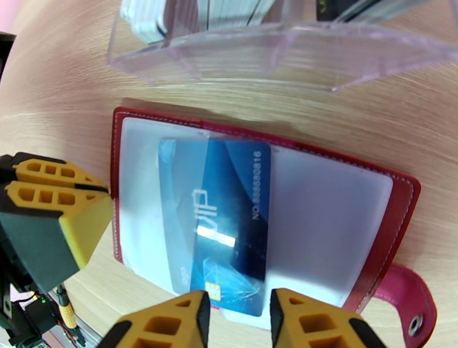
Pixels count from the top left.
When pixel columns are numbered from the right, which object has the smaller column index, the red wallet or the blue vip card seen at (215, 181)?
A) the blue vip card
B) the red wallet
B
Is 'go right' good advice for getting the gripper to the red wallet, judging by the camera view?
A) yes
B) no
A
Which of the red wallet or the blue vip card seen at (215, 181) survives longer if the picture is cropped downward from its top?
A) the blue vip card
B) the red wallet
B
